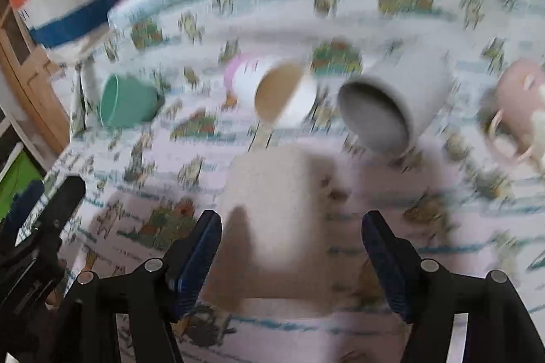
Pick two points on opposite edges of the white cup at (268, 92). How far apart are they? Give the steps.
Actual size ≈ 6.8 cm
Opposite edges: (262, 120), (277, 56)
Size in the image = sqrt((277 - 262)^2 + (120 - 56)^2) = 66 px
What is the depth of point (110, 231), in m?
0.227
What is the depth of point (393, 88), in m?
0.175
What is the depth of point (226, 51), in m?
0.352
